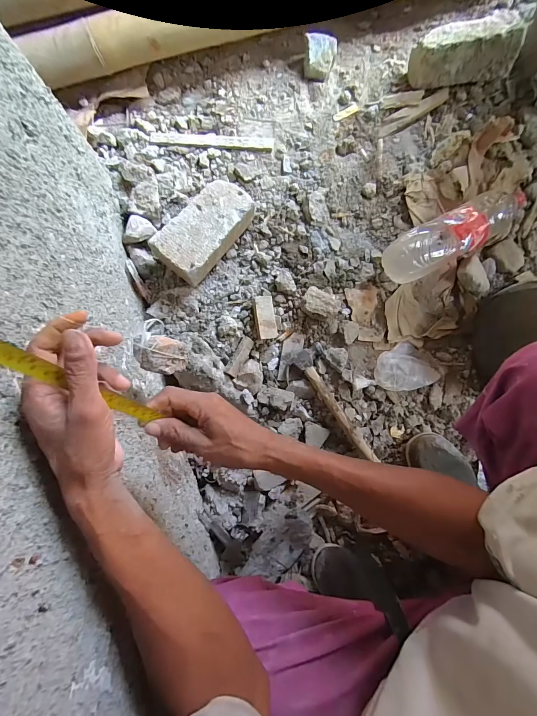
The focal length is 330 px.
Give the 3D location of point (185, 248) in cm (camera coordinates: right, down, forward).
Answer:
(-15.4, -20.4, 61.2)

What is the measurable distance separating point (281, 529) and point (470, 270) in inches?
25.83

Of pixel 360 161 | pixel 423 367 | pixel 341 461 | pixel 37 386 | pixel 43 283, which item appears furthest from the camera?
pixel 360 161

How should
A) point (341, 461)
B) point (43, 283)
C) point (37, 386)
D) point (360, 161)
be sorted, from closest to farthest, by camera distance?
point (37, 386), point (341, 461), point (43, 283), point (360, 161)

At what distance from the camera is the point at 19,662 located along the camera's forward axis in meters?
0.214

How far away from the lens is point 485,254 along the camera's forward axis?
0.716m

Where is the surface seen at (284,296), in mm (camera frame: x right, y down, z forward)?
(32, -127, 681)

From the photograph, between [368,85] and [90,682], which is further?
[368,85]

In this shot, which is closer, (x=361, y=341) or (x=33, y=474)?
(x=33, y=474)

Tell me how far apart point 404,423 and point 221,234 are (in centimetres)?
52.2

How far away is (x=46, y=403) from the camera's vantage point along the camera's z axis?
0.251 metres

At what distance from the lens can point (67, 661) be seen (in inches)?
9.84

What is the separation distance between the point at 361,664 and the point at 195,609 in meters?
0.240

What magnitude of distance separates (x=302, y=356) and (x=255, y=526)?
1.130ft

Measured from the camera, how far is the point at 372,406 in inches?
26.36

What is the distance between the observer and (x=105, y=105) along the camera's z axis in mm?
777

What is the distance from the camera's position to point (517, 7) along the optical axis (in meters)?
0.750

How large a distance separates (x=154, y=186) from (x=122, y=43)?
295mm

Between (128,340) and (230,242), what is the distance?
0.951 ft

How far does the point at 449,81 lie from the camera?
725 mm

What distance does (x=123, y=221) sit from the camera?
0.700m

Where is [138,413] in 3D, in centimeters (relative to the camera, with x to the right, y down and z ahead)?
(-12.9, 5.5, 32.4)

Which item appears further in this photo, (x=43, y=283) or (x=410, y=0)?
(x=410, y=0)
